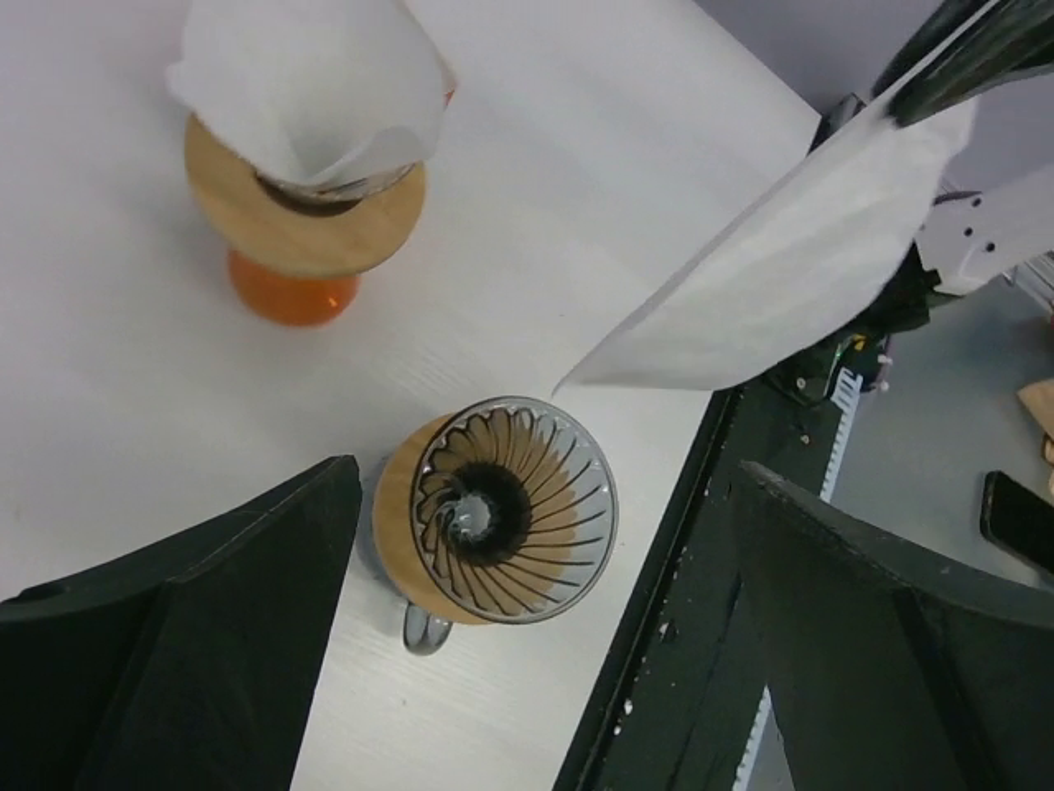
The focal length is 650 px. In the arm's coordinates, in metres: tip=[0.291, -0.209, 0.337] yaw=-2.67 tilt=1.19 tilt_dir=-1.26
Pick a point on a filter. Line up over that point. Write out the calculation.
Filter: at (791, 248)
Going straight down, the gripper lands at: (412, 532)
Error right in the picture: about 0.050 m
Error up in the picture: about 0.052 m
Picture right, in the arm's axes = (cos(yaw), sin(yaw)) = (cos(-2.67), sin(-2.67)) = (-0.891, -0.454)
Picture up, in the arm's axes = (-sin(yaw), cos(yaw)) = (0.454, -0.891)
Move = error right * picture right + error up * picture up = 0.050 * (-0.891, -0.454) + 0.052 * (0.454, -0.891) = (-0.021, -0.069) m
Target = tip + move = (0.291, -0.209) + (-0.021, -0.069) = (0.270, -0.278) m
Distance to move = sqrt((-0.021)^2 + (-0.069)^2) = 0.072 m
Lined up to begin with (within 0.02 m)? 0.072 >= 0.02, so no
